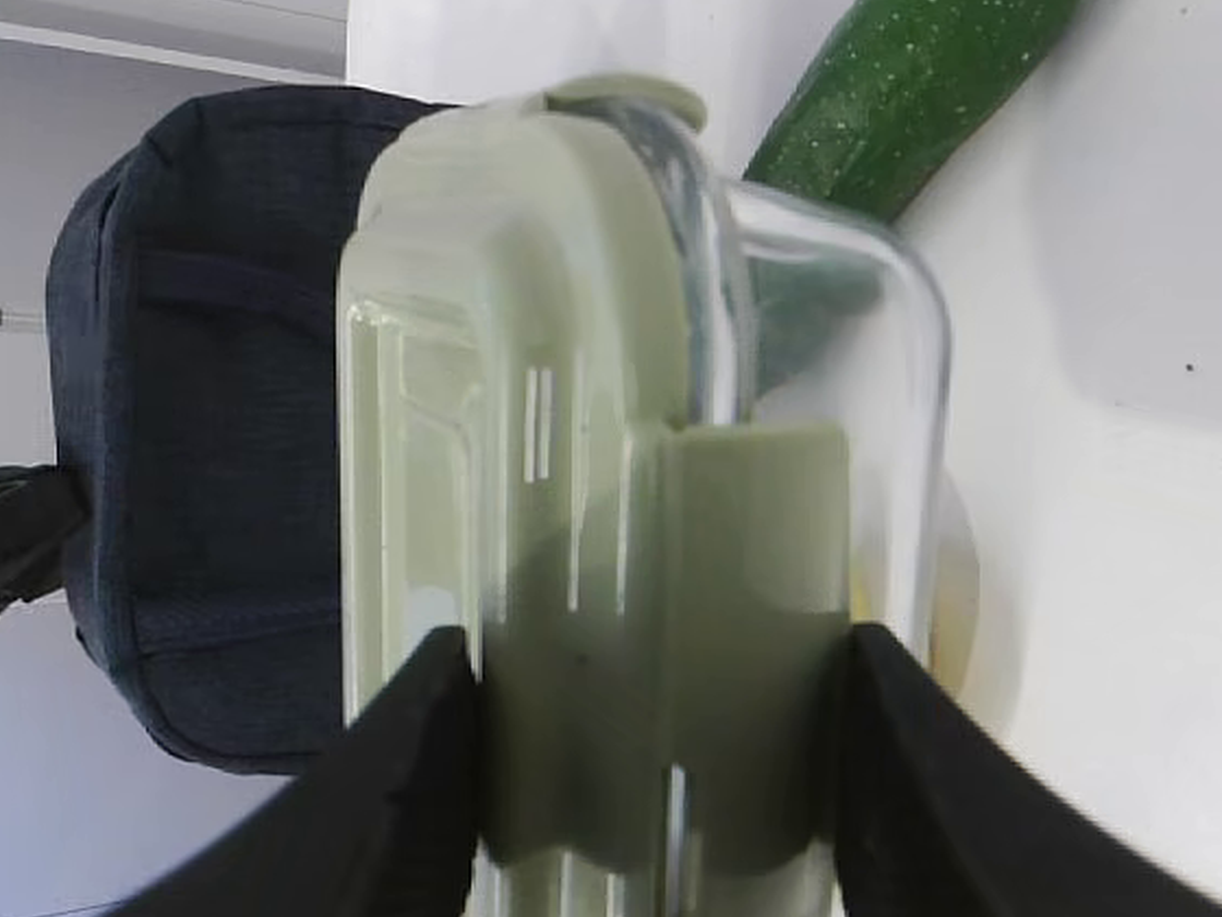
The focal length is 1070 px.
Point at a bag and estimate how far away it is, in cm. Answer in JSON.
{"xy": [193, 265], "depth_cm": 33.9}
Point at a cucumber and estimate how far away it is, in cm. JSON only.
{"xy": [919, 64], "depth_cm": 25.2}
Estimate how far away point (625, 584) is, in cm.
9.3
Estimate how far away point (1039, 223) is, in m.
0.256
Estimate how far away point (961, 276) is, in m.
0.277
